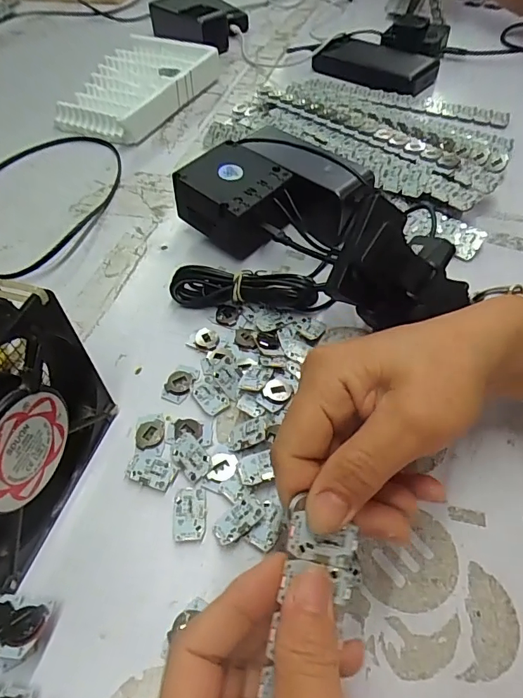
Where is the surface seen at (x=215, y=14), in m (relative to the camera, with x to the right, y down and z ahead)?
(-0.068, -0.496, 0.680)

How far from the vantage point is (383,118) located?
499 millimetres

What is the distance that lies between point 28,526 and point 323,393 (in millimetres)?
186

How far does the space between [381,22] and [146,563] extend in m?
0.869

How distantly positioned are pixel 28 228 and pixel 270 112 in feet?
0.960

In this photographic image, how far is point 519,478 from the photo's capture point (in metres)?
0.273

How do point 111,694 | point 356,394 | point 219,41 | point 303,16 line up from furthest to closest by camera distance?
point 303,16 → point 219,41 → point 111,694 → point 356,394

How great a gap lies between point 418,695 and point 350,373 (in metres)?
0.155

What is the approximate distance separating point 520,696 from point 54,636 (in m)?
0.224

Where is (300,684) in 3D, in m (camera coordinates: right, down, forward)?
(0.012, 0.107, 0.147)

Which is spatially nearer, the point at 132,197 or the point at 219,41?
the point at 132,197

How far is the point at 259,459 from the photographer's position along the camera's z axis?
0.275m

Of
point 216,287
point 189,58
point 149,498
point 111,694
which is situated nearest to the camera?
point 111,694

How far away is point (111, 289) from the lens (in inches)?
15.27

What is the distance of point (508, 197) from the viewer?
0.437 m

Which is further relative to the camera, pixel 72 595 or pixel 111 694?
pixel 72 595

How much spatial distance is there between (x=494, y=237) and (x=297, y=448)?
317 mm

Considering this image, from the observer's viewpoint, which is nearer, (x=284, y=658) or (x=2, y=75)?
(x=284, y=658)

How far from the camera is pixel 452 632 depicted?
227 millimetres

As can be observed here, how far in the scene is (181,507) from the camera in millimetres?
266

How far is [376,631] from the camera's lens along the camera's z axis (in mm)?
228

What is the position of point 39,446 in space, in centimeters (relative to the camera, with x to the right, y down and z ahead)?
(-11.6, 5.1, 23.9)

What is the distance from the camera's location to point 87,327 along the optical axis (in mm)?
361
